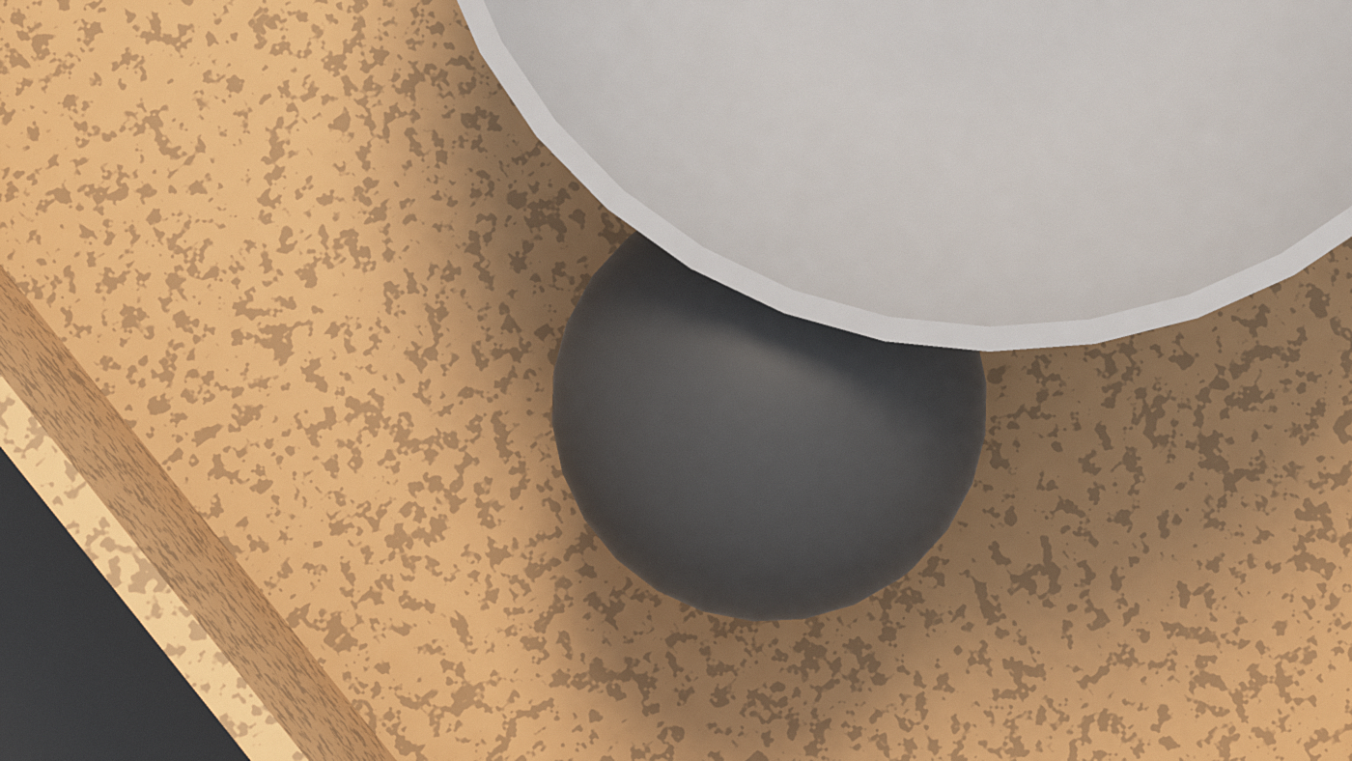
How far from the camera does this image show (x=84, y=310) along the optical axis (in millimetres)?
449

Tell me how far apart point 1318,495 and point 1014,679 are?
0.163 feet

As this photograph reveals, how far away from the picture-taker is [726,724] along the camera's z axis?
0.446 meters

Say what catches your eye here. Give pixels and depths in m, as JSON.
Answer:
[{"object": "ball", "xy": [755, 441], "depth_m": 0.392}]

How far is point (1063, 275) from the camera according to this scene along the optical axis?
39.4cm

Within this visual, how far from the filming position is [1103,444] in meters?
0.448

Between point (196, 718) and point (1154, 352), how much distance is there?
143mm

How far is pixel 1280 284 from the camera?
1.475 feet

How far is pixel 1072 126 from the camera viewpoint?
0.410 metres

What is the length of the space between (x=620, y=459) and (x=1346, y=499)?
111mm

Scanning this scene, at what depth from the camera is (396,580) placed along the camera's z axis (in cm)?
44.7

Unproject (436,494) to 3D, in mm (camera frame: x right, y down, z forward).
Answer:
(-33, 16, 448)

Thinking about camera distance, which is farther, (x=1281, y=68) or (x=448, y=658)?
(x=448, y=658)

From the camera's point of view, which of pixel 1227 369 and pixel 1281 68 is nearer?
pixel 1281 68

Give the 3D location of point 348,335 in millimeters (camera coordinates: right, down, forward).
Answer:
(-46, -6, 449)

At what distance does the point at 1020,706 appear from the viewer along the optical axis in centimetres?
44.7

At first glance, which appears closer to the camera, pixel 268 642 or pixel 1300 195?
pixel 1300 195

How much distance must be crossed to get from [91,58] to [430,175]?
5.0cm
